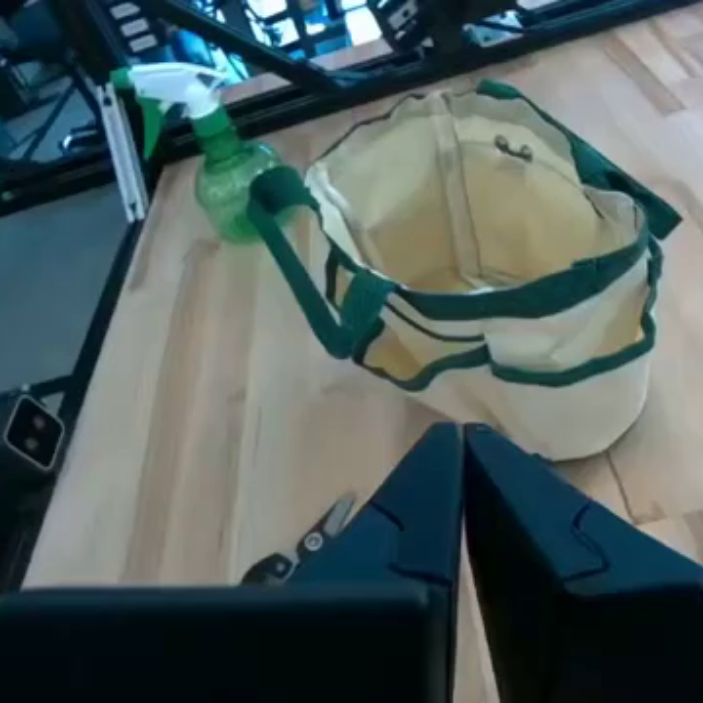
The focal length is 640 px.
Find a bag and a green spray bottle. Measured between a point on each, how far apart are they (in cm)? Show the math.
Bag: at (506, 350), depth ≈ 27.2 cm
Green spray bottle: at (168, 84), depth ≈ 51.0 cm
Offset across the image ≈ 31.9 cm
Depth offset = 51.0 - 27.2 = 23.8 cm
Straight-line distance = √(offset across the image² + depth offset²) = √(31.9² + 23.8²) = 39.8 cm
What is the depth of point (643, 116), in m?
0.56
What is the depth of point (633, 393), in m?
0.31
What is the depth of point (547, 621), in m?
0.07
